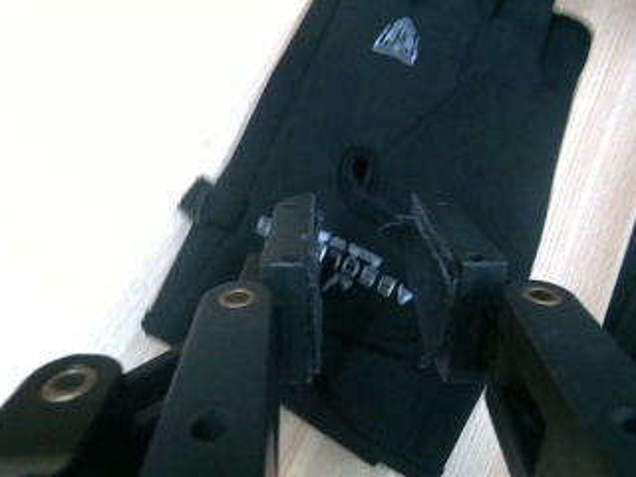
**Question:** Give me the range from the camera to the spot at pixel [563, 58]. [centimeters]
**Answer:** 17.3 centimeters

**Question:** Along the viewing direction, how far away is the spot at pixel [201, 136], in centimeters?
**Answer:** 15.5 centimeters

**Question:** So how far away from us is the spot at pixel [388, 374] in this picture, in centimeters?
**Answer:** 12.7 centimeters

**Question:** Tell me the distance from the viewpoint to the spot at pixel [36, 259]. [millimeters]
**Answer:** 140 millimeters

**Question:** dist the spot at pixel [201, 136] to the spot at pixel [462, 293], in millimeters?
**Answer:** 112 millimeters

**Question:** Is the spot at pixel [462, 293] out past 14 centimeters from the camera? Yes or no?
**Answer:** no

